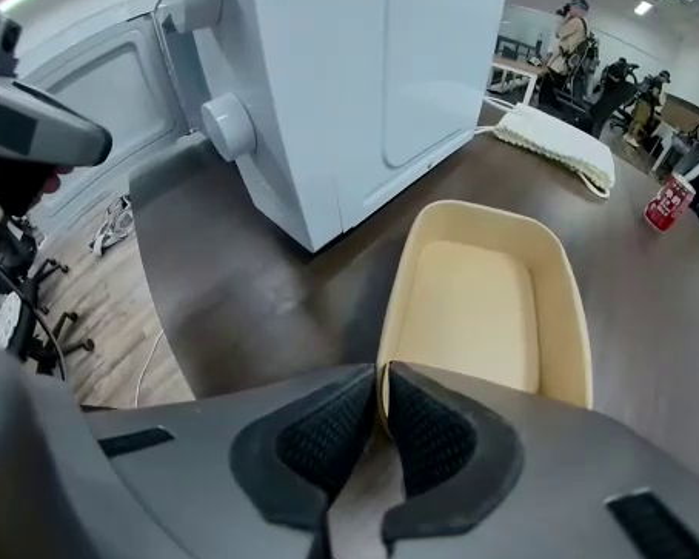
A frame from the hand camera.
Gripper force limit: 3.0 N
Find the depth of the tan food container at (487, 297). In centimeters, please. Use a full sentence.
The scene depth at the tan food container at (487, 297) is 15.3 centimetres.
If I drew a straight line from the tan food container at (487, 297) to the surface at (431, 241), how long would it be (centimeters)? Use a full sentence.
The Euclidean distance from the tan food container at (487, 297) to the surface at (431, 241) measures 6.2 centimetres.
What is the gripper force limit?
3.0 N
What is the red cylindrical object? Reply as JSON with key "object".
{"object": "can"}
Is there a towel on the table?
Yes, a white one.
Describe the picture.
A gripper holds the edge of an empty cream-colored tray on a dark table, with a white appliance, a folded cloth and a red can nearby and people in the background.
